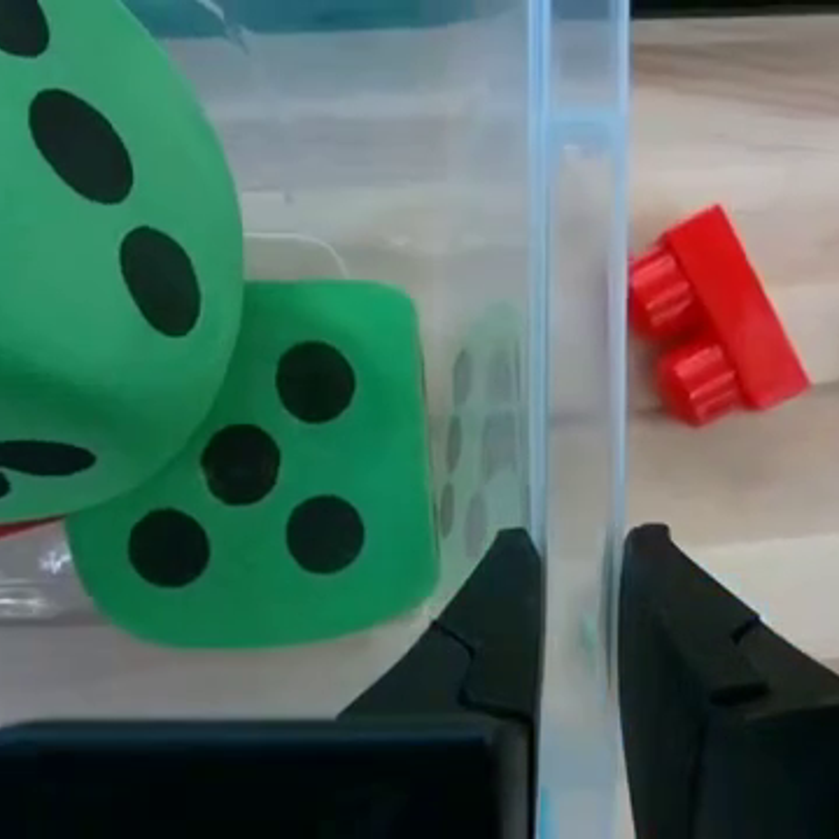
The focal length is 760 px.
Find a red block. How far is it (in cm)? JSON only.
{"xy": [700, 304], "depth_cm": 22.9}
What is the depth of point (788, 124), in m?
0.264
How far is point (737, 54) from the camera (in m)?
0.263
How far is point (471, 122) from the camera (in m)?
0.252
